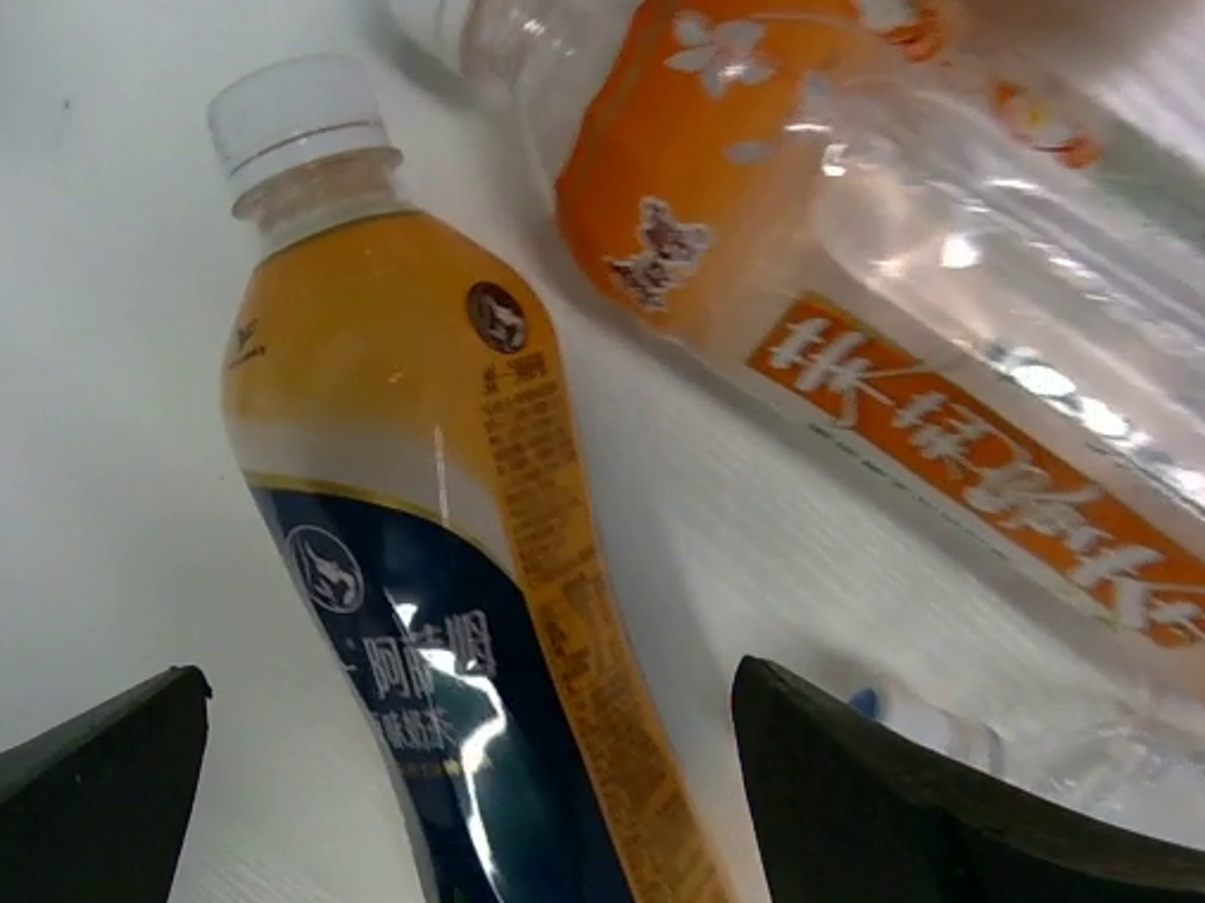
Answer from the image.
### Can I get the width of the white cap located at 303,110?
It measures about 0.017 metres.

### length the white cap located at 303,110 please
It's about 0.029 metres long.

### Tell me the distance between the camera and the dark blue label located at 426,621.
About 0.159 metres from the camera.

